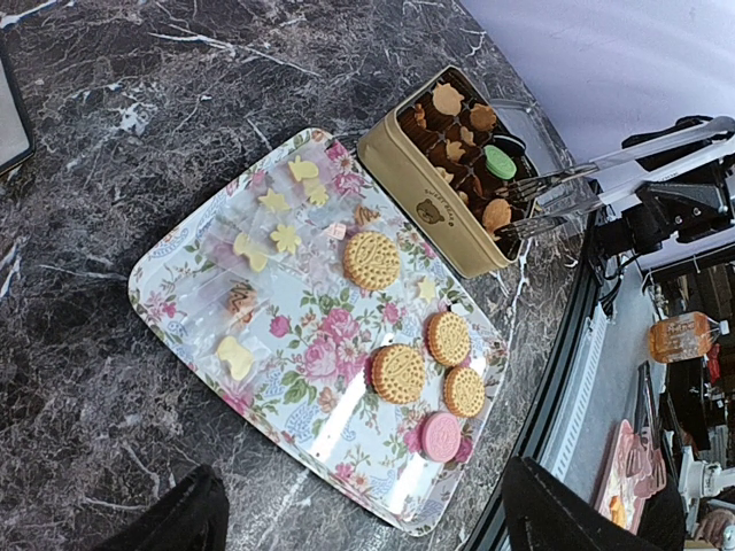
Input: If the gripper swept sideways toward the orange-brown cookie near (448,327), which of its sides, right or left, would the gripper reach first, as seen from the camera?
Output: Left
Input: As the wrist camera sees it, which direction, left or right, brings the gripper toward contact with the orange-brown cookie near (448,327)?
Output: Right
